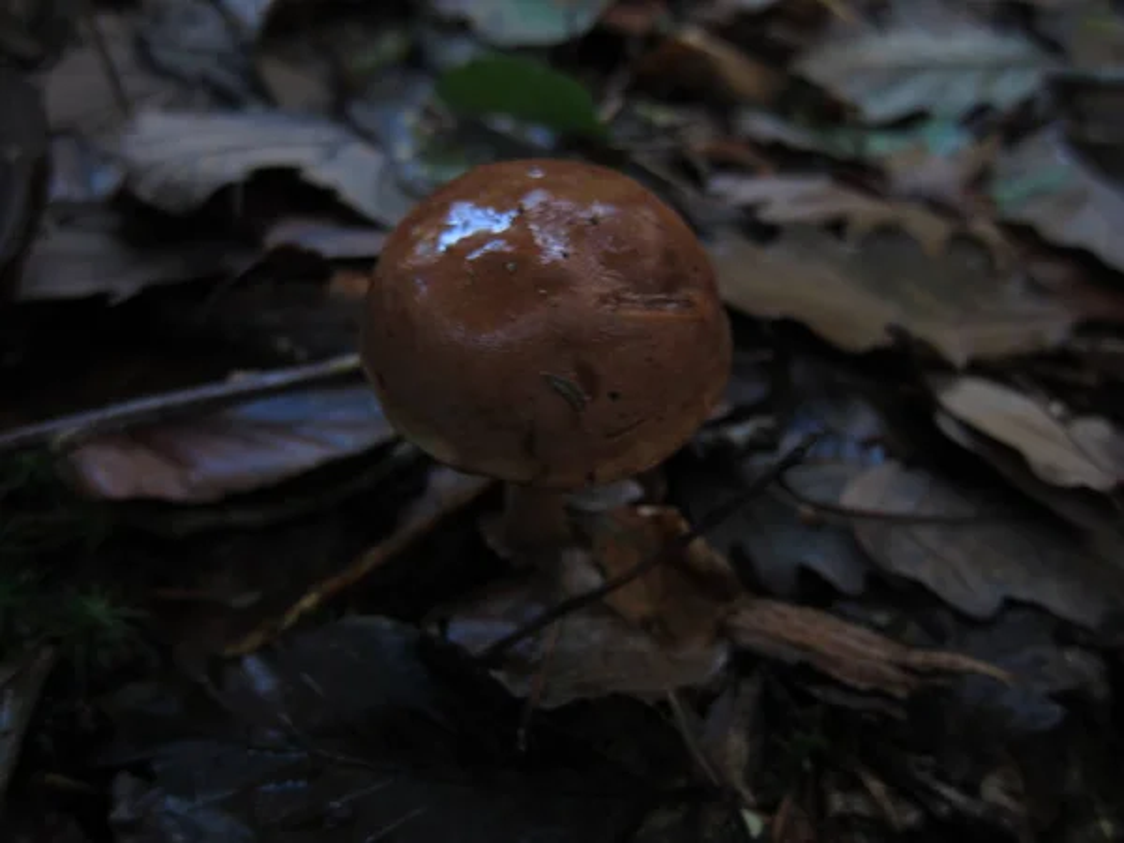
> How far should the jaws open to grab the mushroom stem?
1.2cm
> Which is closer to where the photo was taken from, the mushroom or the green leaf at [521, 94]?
The mushroom
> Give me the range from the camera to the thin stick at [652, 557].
21.0cm
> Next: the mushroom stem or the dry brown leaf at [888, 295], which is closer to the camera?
The mushroom stem
